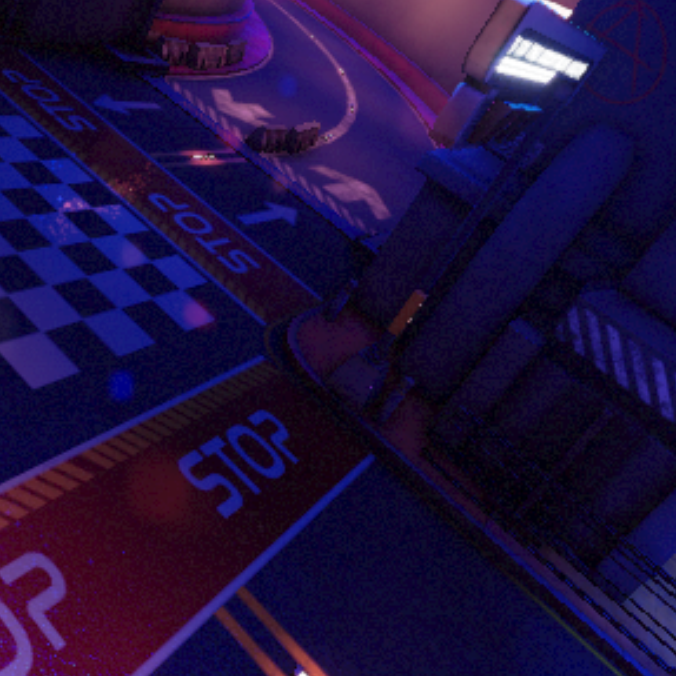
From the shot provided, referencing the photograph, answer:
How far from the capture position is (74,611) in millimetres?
8306

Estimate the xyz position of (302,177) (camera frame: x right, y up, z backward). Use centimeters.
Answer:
(-120, 518, -2364)

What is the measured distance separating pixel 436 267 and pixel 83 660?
815 cm

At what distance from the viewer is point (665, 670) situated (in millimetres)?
13402

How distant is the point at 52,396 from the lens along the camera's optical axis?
409 inches

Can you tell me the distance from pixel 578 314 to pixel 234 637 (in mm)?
7960

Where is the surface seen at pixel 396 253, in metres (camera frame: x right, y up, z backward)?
(1.19, 1.97, -16.91)

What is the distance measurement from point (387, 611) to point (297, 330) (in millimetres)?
5822

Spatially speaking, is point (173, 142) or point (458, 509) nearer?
point (458, 509)

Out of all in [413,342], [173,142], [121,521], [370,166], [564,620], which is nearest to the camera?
[121,521]

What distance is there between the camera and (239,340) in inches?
560

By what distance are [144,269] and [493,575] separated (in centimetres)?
790

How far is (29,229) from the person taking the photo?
43.0 ft

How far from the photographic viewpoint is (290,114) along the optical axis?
95.5ft

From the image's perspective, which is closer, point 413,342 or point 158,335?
point 158,335

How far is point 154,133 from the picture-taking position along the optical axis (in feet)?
65.6

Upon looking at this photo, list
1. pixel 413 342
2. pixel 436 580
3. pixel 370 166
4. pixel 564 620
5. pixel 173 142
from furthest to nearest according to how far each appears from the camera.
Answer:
pixel 370 166, pixel 173 142, pixel 413 342, pixel 564 620, pixel 436 580

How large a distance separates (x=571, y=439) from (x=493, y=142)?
624 centimetres

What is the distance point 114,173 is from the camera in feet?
55.0

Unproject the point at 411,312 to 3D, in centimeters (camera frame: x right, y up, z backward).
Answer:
(116, 54, -1344)

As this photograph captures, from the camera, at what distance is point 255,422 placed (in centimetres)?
1260

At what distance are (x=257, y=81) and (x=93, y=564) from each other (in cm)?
2568

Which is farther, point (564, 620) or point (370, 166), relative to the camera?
point (370, 166)
